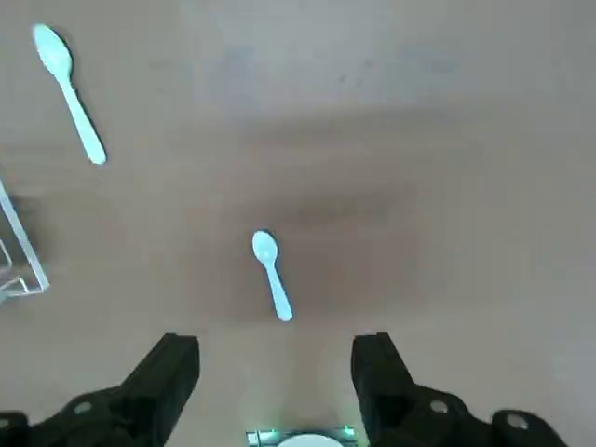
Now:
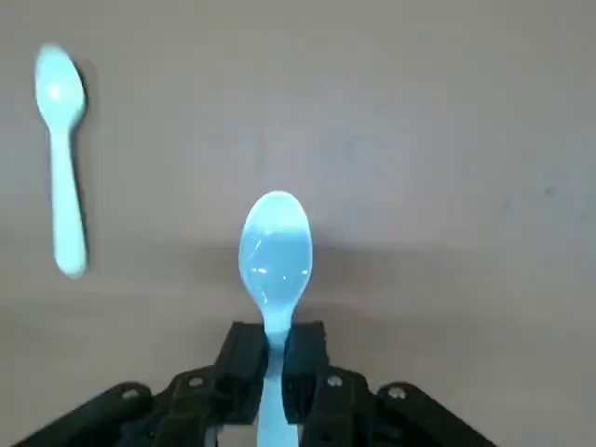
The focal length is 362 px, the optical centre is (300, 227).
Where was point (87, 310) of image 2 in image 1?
[114, 181]
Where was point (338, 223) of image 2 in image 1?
[240, 106]
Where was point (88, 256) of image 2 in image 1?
[105, 151]
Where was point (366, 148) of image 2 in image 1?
[246, 54]
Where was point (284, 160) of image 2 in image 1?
[199, 72]
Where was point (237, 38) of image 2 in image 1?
out of view
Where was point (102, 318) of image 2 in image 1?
[124, 184]
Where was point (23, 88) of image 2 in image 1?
[30, 52]
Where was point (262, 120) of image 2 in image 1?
[179, 48]
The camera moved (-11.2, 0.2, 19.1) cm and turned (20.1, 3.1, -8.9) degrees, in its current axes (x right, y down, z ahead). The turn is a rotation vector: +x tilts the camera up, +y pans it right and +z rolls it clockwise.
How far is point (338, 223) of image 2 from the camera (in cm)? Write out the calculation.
Match in image 1: (240, 106)
Lens distortion: small
Without the rotation = (240, 106) rotated by (-20.1, -3.1, 8.9) degrees = (232, 227)
Disparity in x = 232 − 338 = -106 px
Pixels from centre = 232 − 300 = -68 px
Depth = (focal length × move right − pixels from centre × move ahead) / disparity = (362 × (-11.2) − (-68) × 19.1) / (-106) = (-4054.4 − (-1298.8)) / (-106) = -2755.6 / (-106) = 26.0 cm
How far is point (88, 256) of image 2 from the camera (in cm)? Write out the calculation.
Match in image 1: (105, 151)
Lens distortion: small
Without the rotation = (105, 151) rotated by (-20.1, -3.1, 8.9) degrees = (89, 248)
Disparity in y = 248 − 256 = -8 px, too small to triangulate
Estimated depth ≈ 26.3 cm
